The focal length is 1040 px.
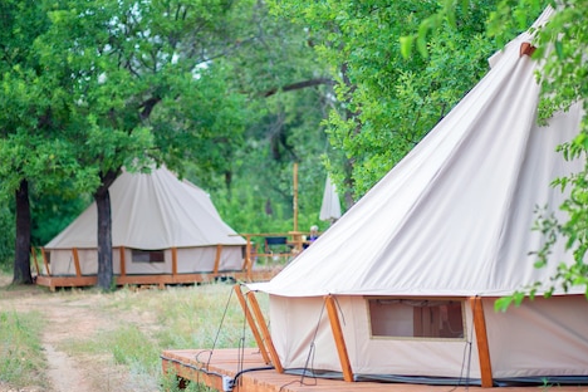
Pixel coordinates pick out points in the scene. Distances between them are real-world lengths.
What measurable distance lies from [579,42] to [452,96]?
6.05 m

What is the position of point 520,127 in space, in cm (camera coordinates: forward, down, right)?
(837, -55, 182)

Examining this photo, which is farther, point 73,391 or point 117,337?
point 117,337

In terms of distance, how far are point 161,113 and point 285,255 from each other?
553cm

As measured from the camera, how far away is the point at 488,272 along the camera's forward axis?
761 cm

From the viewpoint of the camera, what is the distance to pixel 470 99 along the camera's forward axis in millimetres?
8971

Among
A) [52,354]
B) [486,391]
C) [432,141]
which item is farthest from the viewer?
[52,354]

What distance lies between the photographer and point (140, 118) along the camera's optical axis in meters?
24.4

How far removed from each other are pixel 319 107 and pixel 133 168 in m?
13.8

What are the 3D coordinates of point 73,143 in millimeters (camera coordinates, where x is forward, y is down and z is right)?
(22629, -1130, -4783)

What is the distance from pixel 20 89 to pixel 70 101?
138 cm

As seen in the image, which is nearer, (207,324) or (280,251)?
(207,324)

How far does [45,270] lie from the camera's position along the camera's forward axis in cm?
2559

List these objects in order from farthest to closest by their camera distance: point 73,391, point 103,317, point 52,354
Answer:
point 103,317 → point 52,354 → point 73,391

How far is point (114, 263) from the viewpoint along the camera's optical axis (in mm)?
25549

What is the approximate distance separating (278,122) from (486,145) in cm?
2921

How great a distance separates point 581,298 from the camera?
24.9 feet

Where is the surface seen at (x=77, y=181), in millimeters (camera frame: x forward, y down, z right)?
(21999, -304, -4575)

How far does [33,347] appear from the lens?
1436 cm

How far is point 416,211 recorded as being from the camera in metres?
8.24

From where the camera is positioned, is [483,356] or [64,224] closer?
[483,356]

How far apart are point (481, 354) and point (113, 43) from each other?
17.9m

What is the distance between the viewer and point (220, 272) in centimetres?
2613
